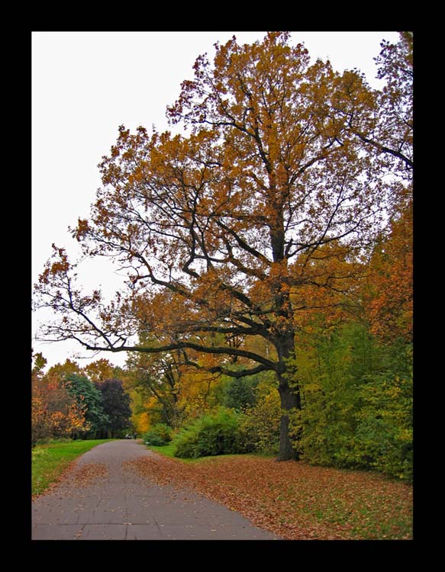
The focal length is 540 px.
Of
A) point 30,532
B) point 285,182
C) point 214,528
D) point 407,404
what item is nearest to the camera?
point 30,532

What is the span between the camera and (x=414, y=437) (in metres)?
5.63

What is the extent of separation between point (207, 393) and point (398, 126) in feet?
64.6

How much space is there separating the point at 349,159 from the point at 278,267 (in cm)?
344

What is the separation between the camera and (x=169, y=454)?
26.8 m

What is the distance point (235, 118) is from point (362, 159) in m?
4.66

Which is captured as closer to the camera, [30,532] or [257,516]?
[30,532]

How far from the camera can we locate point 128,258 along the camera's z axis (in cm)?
1694

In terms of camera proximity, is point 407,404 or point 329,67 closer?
point 407,404

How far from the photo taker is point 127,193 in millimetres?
16469

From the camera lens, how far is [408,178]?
1189cm

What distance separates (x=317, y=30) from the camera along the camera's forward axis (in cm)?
507

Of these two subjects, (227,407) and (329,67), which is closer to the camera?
(329,67)

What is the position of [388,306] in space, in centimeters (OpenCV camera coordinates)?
(331, 40, 1085)

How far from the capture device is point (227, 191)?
14914 millimetres

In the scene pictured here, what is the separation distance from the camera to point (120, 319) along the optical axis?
624 inches

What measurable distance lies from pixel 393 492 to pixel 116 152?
12.5 m

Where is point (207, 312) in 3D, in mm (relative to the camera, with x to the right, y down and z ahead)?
(-427, 737, 15219)

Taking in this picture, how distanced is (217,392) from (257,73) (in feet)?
59.1

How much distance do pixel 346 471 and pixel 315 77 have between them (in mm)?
11083

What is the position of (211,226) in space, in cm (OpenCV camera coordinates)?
(-34, -174, 1597)

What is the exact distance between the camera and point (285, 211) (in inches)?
640

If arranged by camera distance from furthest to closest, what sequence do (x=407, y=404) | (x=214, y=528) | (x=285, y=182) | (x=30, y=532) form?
(x=285, y=182) > (x=407, y=404) > (x=214, y=528) > (x=30, y=532)
